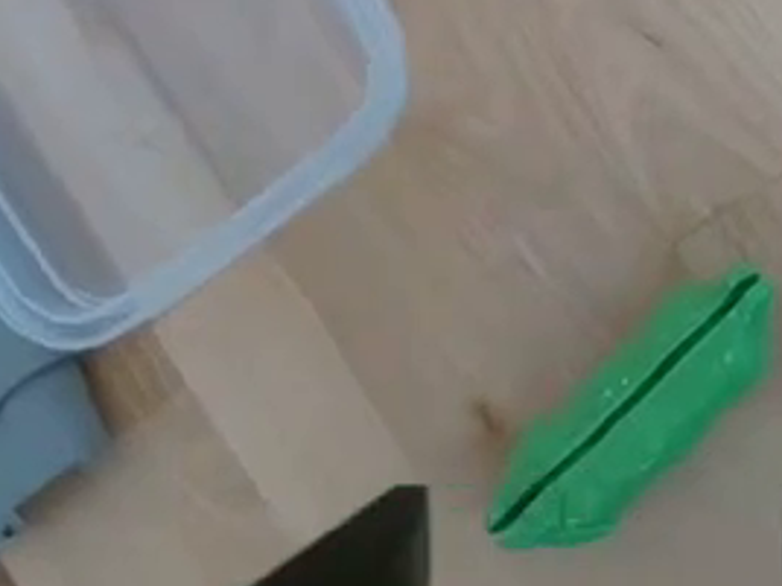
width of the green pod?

0.029 meters

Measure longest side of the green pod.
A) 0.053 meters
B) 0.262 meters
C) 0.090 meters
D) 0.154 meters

C

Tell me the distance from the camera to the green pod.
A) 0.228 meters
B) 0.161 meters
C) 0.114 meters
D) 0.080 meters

A

